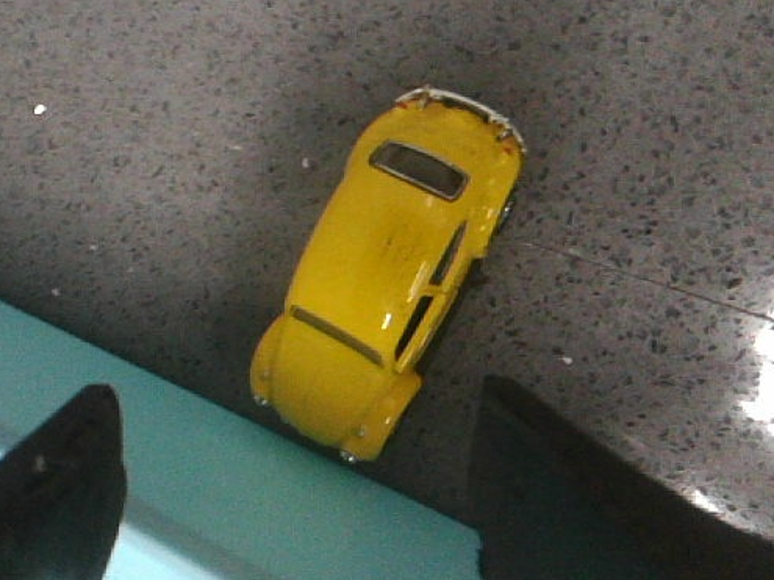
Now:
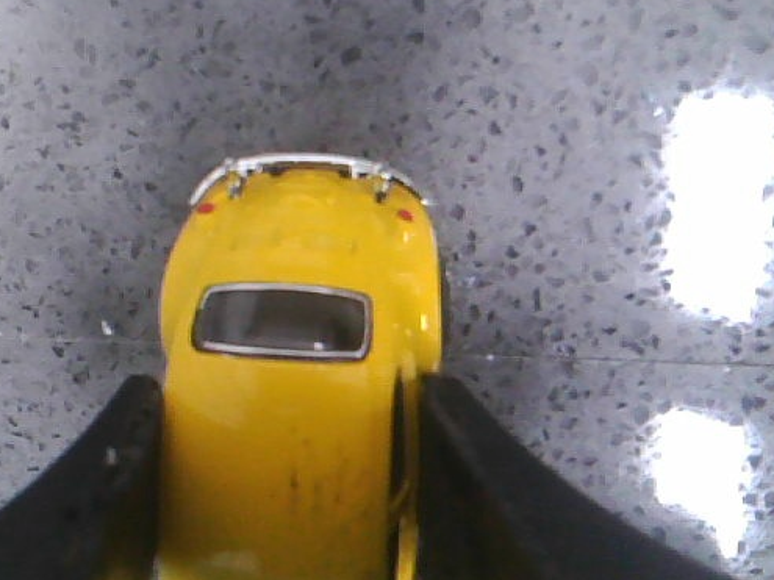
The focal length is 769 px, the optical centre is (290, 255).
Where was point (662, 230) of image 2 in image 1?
[656, 197]
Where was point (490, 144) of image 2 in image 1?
[575, 120]
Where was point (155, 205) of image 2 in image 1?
[364, 99]
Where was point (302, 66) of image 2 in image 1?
[483, 43]
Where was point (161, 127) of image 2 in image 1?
[387, 54]
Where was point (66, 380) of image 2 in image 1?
[268, 187]
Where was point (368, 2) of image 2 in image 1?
[534, 19]
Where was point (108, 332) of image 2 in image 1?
[305, 166]
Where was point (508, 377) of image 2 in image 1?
[535, 259]
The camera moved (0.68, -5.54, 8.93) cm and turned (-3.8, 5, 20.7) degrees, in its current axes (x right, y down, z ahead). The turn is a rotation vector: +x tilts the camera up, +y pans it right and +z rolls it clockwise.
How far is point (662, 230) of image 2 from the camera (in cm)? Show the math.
In image 1: (656, 197)
Lens distortion: small
Without the rotation = (656, 197) rotated by (3.8, -5, -20.7) degrees = (531, 38)
Shift in y = 38 - 230 = -192 px
Pixels from centre = 38 - 255 = -217 px
Depth = (focal length * move down - pixels from centre * move ahead) / shift = (769 * (-5.54) - (-217) * 8.93) / (-192) = (-4260.26 - (-1937.81)) / (-192) = -2322.45 / (-192) = 12.1 cm
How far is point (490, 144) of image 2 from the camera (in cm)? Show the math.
In image 1: (575, 120)
Lens distortion: small
Without the rotation = (575, 120) rotated by (3.8, -5, -20.7) degrees = (433, -8)
Shift in y = -8 - 144 = -152 px
Pixels from centre = -8 - 255 = -263 px
Depth = (focal length * move down - pixels from centre * move ahead) / shift = (769 * (-5.54) - (-263) * 8.93) / (-152) = (-4260.26 - (-2348.59)) / (-152) = -1911.67 / (-152) = 12.6 cm
